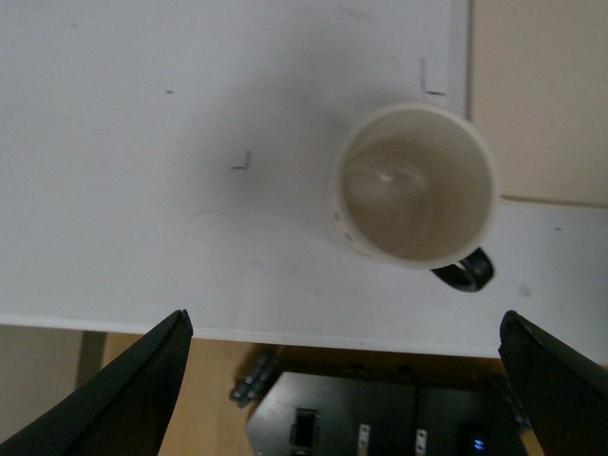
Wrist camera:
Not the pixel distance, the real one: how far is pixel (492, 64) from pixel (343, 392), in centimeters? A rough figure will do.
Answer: Roughly 73 centimetres in a straight line.
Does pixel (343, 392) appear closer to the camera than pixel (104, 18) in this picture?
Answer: No.
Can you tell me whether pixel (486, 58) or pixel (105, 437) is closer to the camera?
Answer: pixel (105, 437)
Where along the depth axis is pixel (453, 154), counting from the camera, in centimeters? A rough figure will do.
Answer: Around 24 centimetres.
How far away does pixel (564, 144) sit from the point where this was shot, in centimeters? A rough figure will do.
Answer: Close to 31 centimetres.
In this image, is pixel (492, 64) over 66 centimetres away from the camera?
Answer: No.
